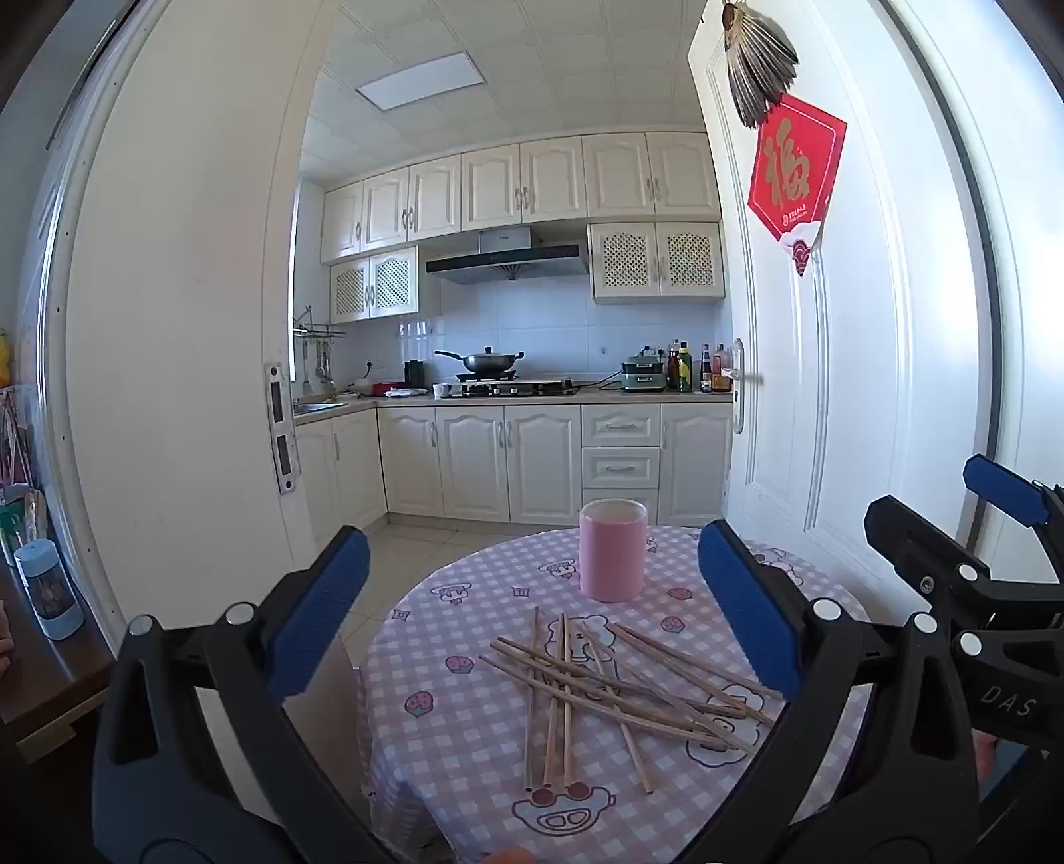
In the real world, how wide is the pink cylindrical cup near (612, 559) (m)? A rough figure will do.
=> Approximately 0.08 meters
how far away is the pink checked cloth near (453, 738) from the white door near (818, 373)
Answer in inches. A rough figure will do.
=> Approximately 30 inches
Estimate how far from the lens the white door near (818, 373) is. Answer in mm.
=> Approximately 614 millimeters
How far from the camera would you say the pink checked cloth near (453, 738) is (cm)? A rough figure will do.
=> Approximately 25 centimeters
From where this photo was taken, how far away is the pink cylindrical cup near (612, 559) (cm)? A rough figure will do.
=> Approximately 44 centimeters
